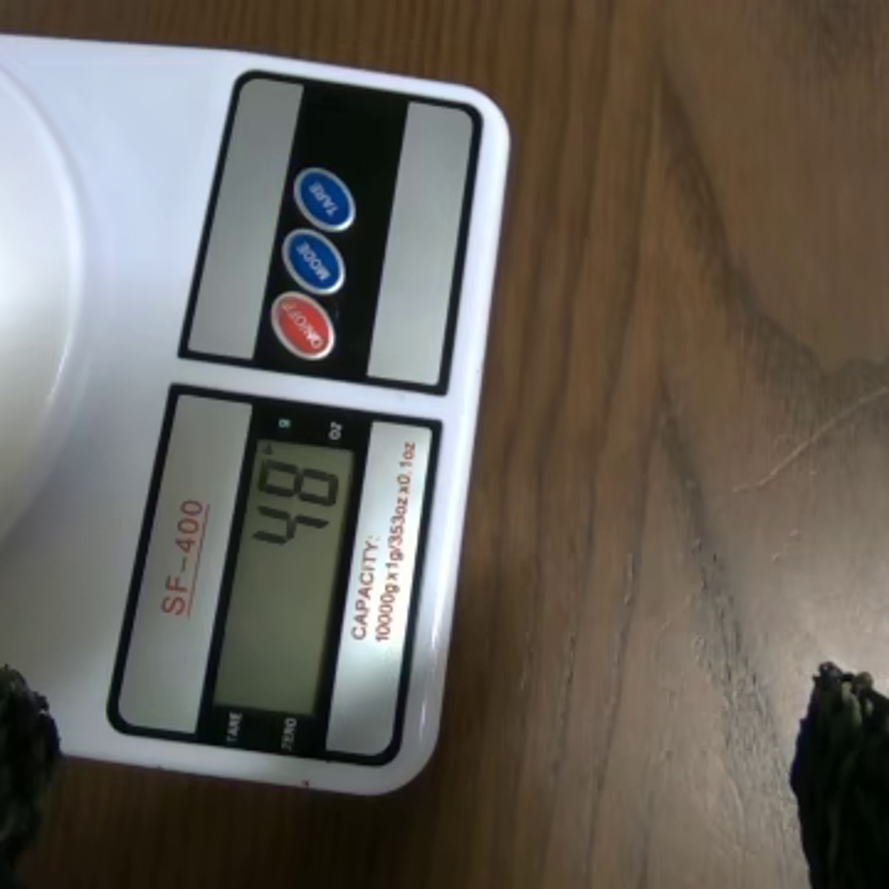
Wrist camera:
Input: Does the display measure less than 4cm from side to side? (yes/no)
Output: yes
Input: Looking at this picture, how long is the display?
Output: 5.1cm end to end.
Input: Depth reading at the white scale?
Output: Estimated at 15.8cm.
